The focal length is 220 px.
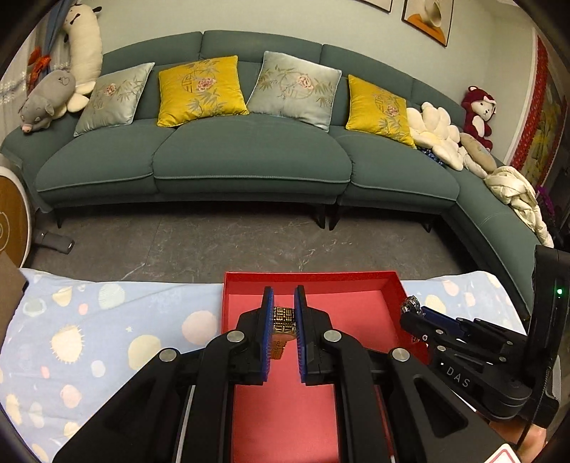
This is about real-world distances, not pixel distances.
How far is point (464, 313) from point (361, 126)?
3.201 ft

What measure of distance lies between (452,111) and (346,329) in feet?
6.43

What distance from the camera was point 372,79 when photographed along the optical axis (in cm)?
103.2

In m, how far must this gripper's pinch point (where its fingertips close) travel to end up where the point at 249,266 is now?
0.69

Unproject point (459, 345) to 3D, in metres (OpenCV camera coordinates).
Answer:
(0.119, 0.073, 0.103)

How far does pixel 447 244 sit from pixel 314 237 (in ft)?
2.91

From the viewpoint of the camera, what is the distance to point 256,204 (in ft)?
3.50

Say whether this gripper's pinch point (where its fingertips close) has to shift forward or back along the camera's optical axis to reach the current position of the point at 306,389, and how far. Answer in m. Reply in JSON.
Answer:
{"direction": "forward", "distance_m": 0.077}

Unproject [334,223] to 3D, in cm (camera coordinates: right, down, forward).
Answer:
(22.3, -7.4, 100.9)

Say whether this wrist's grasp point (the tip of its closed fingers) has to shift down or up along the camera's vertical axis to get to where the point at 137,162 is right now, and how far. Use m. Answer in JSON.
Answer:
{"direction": "up", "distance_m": 0.296}

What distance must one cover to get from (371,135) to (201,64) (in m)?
0.92

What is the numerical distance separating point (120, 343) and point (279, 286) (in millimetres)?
226

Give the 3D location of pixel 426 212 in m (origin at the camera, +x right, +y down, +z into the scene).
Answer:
(0.697, -0.136, 0.937)

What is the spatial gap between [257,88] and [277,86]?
10.8cm

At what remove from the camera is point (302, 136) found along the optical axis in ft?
2.58

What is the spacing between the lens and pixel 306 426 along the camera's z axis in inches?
6.83

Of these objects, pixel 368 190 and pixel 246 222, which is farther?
pixel 246 222

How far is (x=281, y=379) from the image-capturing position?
213 millimetres

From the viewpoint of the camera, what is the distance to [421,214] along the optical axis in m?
1.25

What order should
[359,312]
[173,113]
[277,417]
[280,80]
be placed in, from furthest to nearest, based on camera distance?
[280,80] > [173,113] > [359,312] > [277,417]

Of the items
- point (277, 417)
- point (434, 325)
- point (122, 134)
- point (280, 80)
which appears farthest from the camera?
point (280, 80)

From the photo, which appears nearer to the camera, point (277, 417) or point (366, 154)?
point (277, 417)

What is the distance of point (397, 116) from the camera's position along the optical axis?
0.96 meters

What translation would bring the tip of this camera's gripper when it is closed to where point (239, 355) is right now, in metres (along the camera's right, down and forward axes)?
(-0.016, 0.006, -0.061)

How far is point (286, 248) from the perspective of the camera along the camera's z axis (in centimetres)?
89.7

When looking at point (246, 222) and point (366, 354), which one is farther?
point (246, 222)

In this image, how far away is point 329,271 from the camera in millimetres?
843
